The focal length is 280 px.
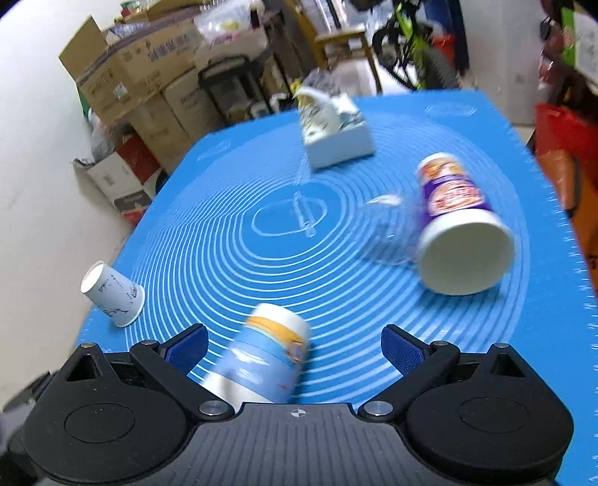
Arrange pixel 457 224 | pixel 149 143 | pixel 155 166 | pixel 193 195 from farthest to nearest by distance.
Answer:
pixel 155 166, pixel 149 143, pixel 193 195, pixel 457 224

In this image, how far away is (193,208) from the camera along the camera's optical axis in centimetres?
43.4

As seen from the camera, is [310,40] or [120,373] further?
[310,40]

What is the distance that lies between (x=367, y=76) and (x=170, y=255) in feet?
6.926

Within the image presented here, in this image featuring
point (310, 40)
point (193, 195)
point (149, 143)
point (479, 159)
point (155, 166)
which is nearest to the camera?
point (479, 159)

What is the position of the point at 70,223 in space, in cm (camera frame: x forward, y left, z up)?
(94.4, 101.5, 18.2)

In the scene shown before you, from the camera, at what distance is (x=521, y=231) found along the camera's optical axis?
21.0cm

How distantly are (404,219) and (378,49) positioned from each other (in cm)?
152.9

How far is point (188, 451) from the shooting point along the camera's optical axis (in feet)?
0.135

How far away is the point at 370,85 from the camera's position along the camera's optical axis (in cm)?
162.1

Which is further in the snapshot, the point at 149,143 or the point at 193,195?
the point at 149,143

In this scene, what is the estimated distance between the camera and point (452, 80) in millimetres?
455

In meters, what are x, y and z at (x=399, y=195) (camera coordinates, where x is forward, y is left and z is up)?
(0.293, -0.115, 0.076)

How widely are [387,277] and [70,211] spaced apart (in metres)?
1.323

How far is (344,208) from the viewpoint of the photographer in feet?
1.019

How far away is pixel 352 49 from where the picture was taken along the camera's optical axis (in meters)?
2.050

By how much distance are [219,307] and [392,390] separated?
0.816 ft

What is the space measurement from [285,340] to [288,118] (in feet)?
1.595

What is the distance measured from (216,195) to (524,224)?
0.423 m

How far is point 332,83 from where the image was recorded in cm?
142.9

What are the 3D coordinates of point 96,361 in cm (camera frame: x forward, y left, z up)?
(6.7, 6.2, -3.0)

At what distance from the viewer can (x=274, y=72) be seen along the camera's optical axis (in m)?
1.223
